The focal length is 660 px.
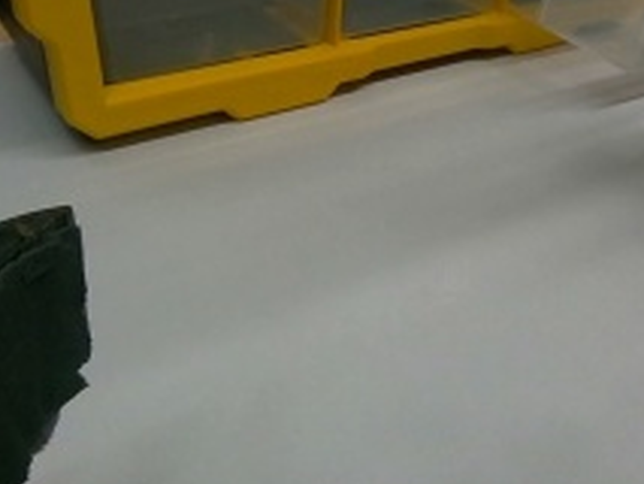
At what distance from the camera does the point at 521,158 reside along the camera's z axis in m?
0.299

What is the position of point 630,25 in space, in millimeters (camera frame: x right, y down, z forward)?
(155, -109, 318)

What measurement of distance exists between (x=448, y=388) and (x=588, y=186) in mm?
137

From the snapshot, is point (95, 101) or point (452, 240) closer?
point (452, 240)

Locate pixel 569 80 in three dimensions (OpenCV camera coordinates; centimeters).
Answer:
(14.4, -9.4, 37.1)

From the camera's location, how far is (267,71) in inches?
12.05

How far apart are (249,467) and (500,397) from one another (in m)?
0.075

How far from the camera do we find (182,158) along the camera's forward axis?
0.287m

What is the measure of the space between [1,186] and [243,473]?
164 millimetres

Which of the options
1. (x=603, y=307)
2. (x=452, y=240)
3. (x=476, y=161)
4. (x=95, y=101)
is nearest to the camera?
(x=603, y=307)

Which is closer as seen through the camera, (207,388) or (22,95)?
(207,388)

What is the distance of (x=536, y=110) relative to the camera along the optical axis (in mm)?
339

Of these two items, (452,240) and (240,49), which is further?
(240,49)

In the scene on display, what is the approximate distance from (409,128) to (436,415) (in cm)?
16.7

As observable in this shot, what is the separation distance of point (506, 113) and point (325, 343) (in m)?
0.186

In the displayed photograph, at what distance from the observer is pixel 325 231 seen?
0.250 m

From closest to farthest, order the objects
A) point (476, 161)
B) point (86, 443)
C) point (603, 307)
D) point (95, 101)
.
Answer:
point (86, 443), point (603, 307), point (95, 101), point (476, 161)

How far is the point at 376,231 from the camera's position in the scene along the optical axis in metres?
0.251

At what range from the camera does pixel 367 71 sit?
34.1cm

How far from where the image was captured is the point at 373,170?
0.285m

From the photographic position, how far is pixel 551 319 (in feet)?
0.715

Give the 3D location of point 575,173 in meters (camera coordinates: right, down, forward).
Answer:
(0.115, -0.031, 0.290)

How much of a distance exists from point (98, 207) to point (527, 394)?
6.72 inches
